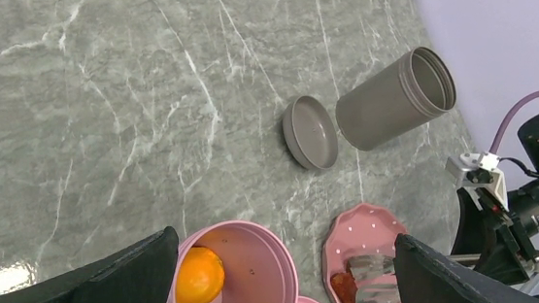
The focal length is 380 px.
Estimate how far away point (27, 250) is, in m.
0.340
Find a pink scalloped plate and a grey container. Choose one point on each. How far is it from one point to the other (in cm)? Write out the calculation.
Pink scalloped plate: pixel (366, 229), depth ≈ 58.8 cm
Grey container: pixel (412, 91), depth ≈ 51.7 cm
Offset in the image plane ≈ 20.0 cm
Depth offset = 58.8 − 51.7 = 7.1 cm
Total distance = √(offset in the image plane² + depth offset²) = √(20.0² + 7.1²) = 21.2 cm
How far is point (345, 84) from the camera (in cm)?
66.6
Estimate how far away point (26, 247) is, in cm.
34.0
